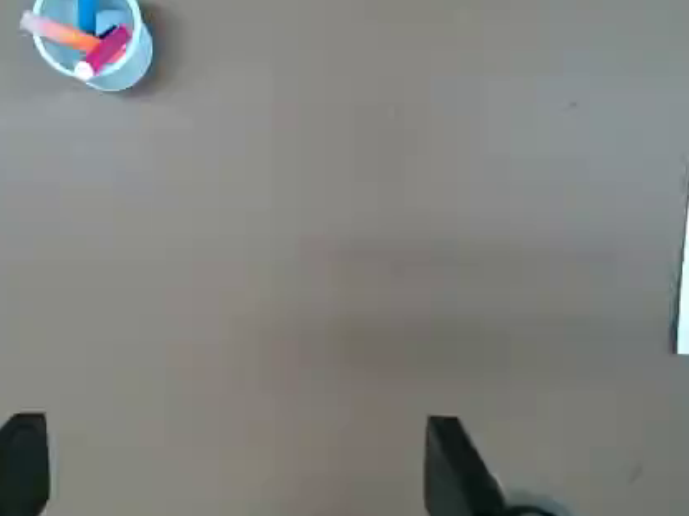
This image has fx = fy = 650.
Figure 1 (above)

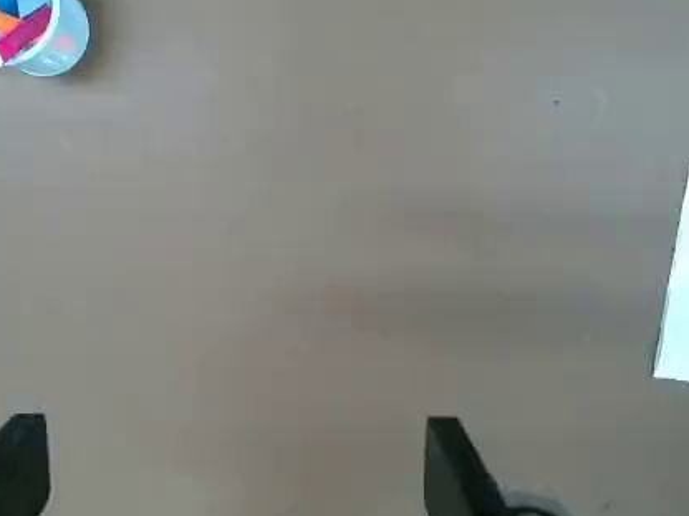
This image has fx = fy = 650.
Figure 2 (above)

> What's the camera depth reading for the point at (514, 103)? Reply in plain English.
The distance between the lens and the point at (514, 103) is 23.4 in.
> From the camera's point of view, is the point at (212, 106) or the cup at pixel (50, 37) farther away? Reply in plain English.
Between the cup at pixel (50, 37) and the point at (212, 106), the one lying at greater depth is the point at (212, 106).
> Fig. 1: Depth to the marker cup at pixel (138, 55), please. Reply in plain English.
The marker cup at pixel (138, 55) is at a depth of 21.2 in.
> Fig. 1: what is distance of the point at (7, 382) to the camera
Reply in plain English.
The point at (7, 382) has a depth from the camera of 24.6 in.
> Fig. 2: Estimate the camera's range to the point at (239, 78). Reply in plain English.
The depth of the point at (239, 78) is 22.1 in.
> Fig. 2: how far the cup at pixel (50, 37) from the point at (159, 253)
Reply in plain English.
Going straight from the cup at pixel (50, 37) to the point at (159, 253) covers 8.4 in.
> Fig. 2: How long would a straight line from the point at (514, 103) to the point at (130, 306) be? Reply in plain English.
The 3D distance between the point at (514, 103) and the point at (130, 306) comes to 15.7 in.
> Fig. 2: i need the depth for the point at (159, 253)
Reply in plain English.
The range from the camera to the point at (159, 253) is 22.9 in.
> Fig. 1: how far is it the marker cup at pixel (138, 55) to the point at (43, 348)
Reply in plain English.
From the marker cup at pixel (138, 55) to the point at (43, 348) it is 12.1 in.
